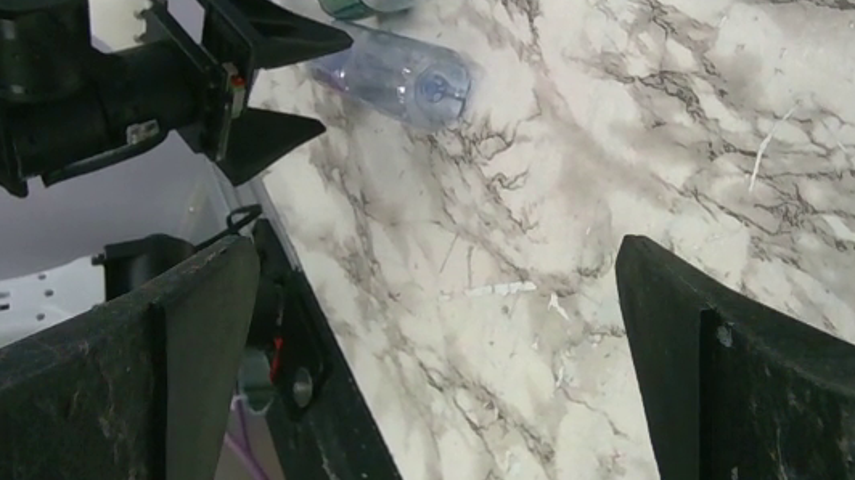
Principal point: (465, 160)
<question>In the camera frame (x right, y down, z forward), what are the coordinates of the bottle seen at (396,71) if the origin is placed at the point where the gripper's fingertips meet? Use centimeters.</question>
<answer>[-3.9, -7.8, 31.6]</answer>
